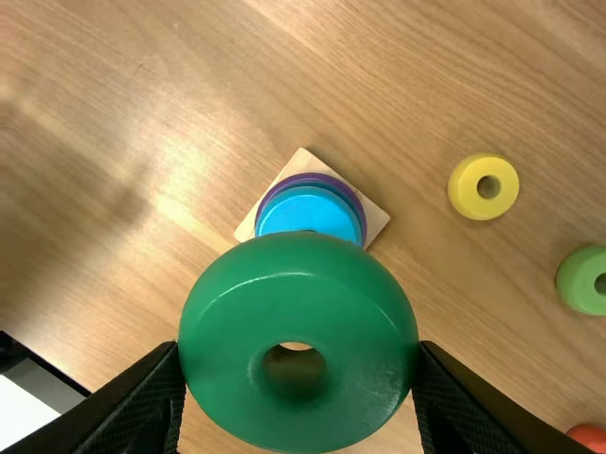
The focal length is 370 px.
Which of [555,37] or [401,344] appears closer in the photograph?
[401,344]

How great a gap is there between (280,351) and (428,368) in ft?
0.13

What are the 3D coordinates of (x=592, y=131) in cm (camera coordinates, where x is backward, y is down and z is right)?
(-26.7, -7.1, 21.6)

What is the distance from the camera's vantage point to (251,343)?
0.283ft

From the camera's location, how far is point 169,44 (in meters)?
0.27

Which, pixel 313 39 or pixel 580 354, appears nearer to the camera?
pixel 313 39

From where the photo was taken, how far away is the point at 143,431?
0.253 feet

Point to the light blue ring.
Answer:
(308, 214)

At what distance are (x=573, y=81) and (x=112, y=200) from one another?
0.36m

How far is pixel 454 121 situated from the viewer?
0.889 ft

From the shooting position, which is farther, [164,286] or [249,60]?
[164,286]

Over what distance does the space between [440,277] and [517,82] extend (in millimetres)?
155

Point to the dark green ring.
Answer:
(296, 298)

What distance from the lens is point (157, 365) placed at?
0.08 meters

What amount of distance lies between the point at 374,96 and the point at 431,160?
6.4cm

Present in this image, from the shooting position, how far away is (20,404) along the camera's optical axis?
0.34 metres

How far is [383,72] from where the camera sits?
26.8 cm

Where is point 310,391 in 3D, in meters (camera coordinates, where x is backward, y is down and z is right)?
(-0.095, 0.042, 0.003)

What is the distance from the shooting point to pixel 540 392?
303 millimetres
